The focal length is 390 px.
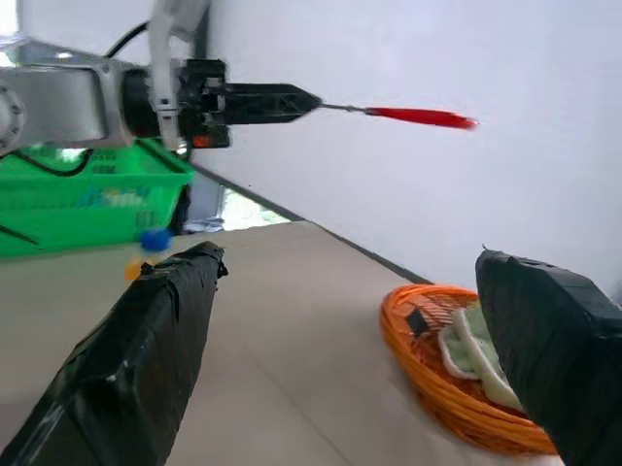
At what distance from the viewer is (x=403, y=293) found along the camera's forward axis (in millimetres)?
480

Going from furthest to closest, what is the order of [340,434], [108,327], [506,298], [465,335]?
1. [465,335]
2. [340,434]
3. [506,298]
4. [108,327]

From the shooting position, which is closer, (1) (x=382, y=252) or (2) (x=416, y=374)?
(2) (x=416, y=374)

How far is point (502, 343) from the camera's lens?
0.285 feet

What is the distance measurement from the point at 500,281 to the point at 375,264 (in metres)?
0.660

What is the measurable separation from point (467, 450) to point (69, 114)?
1.454 ft

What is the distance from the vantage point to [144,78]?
10.61 inches

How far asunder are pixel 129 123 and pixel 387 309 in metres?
0.326

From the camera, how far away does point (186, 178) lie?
625 millimetres

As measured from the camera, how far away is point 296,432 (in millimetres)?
359

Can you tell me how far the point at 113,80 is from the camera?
25.7 centimetres

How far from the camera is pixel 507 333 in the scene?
84 millimetres

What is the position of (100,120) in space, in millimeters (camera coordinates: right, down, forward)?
(-144, -79, 264)

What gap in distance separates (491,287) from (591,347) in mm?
32

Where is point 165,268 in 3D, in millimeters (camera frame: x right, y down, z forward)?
(-30, 7, 80)

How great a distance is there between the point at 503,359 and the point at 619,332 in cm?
3.1

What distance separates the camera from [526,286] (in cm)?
7.7

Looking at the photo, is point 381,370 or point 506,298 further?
point 381,370

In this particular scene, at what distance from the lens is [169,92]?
25.5 cm

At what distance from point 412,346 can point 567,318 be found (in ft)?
1.316

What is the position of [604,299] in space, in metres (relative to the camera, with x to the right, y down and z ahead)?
(0.052, 0.012, 0.066)

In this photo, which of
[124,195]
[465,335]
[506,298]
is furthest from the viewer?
[124,195]

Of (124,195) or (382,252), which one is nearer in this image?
(124,195)
